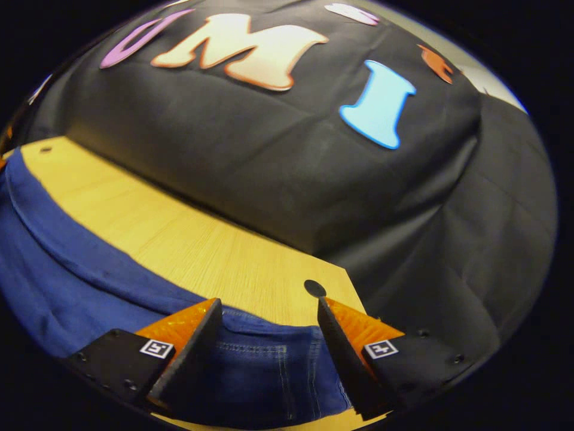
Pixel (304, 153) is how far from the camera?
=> 33.8 cm.
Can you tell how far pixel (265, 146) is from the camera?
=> 32.6 cm.
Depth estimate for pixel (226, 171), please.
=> 34.5 cm.
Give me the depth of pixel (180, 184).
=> 35.4 cm.
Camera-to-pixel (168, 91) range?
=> 23.9 cm.
